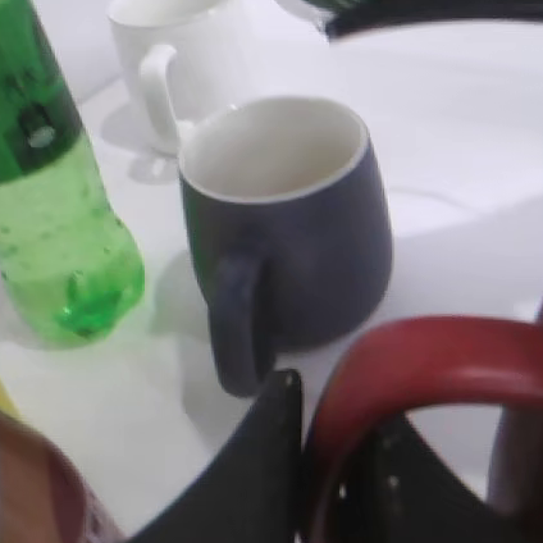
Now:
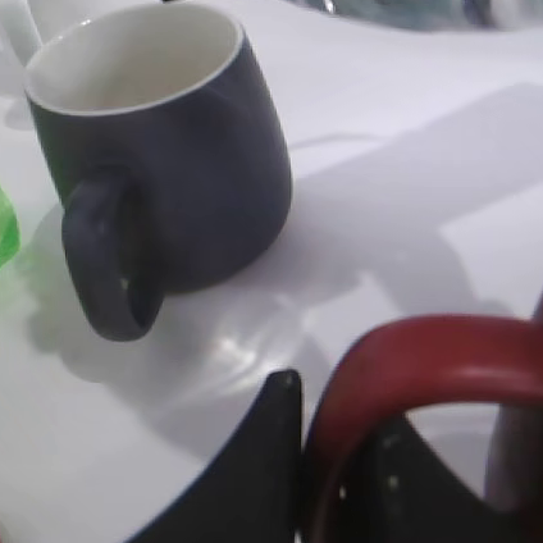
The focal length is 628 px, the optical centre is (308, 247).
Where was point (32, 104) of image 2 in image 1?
[184, 185]
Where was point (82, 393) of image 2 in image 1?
[199, 438]
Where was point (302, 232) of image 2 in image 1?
[398, 304]
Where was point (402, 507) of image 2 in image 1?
on the gripper
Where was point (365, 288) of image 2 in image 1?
hidden
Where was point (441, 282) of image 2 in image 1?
hidden
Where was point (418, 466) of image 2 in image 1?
on the gripper
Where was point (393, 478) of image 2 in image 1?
on the gripper
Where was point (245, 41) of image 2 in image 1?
[368, 142]
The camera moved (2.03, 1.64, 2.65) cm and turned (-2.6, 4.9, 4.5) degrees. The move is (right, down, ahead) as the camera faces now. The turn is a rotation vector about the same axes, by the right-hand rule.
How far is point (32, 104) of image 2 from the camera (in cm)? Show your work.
In image 1: (184, 185)
Lens distortion: small
Without the rotation = (184, 185) rotated by (2.6, -4.9, -4.5) degrees = (121, 167)
Shift in x = 121 − 32 = 89 px
Pixels from centre = 121 − 308 = -187 px
Depth = (focal length × move right − pixels from centre × move ahead) ÷ shift = (628 × 2.03 − (-187) × 2.65) ÷ 89 = (1274.84 − (-495.55)) ÷ 89 = 1770.39 ÷ 89 = 19.9 cm
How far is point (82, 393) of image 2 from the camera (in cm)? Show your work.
In image 1: (199, 438)
Lens distortion: small
Without the rotation = (199, 438) rotated by (2.6, -4.9, -4.5) degrees = (159, 420)
Shift in x = 159 − 82 = 77 px
Pixels from centre = 159 − 308 = -149 px
Depth = (focal length × move right − pixels from centre × move ahead) ÷ shift = (628 × 2.03 − (-149) × 2.65) ÷ 77 = (1274.84 − (-394.85)) ÷ 77 = 1669.69 ÷ 77 = 21.7 cm
